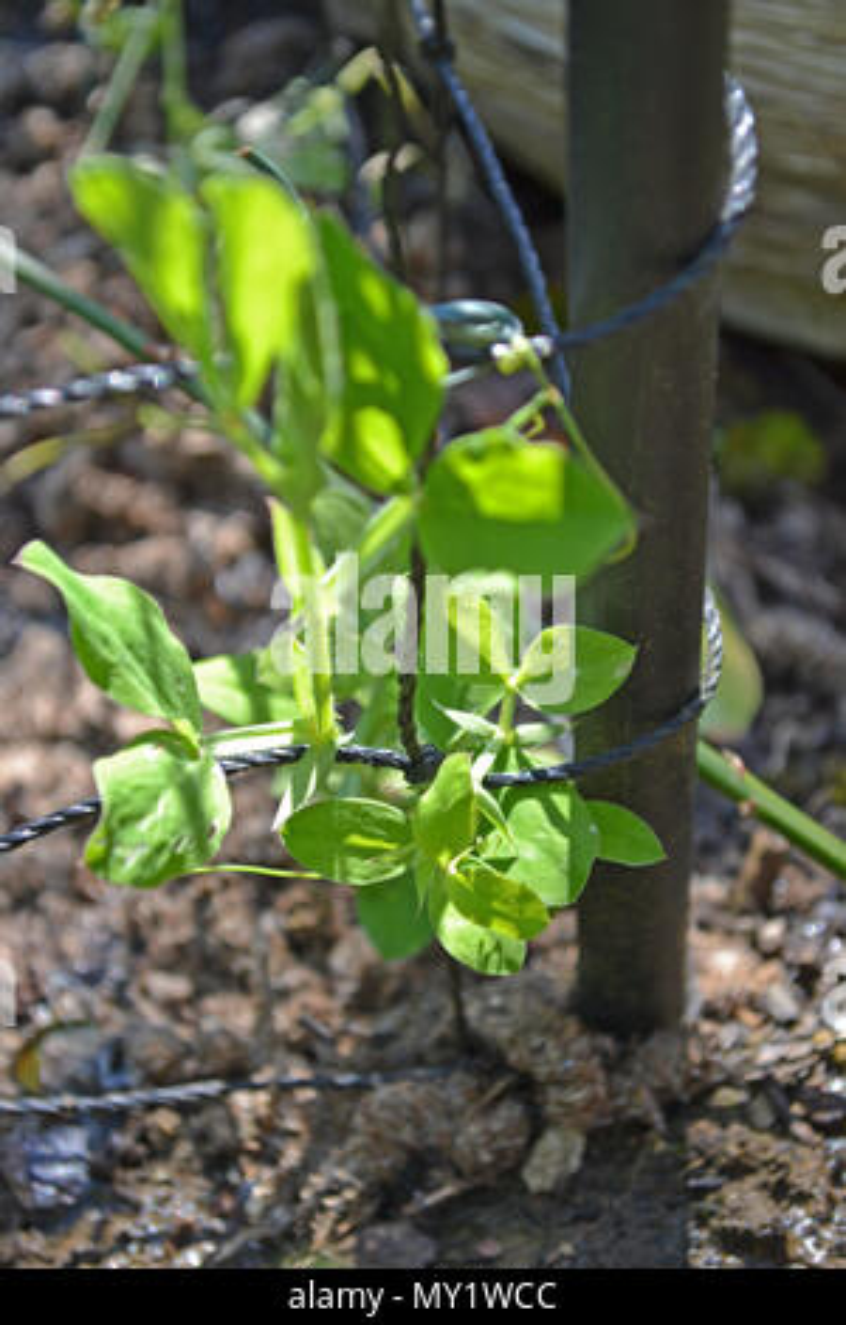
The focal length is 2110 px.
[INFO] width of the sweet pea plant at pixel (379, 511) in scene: 120 millimetres.
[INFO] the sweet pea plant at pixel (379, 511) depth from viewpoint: 422 millimetres.
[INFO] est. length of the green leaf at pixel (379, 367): 50 millimetres.
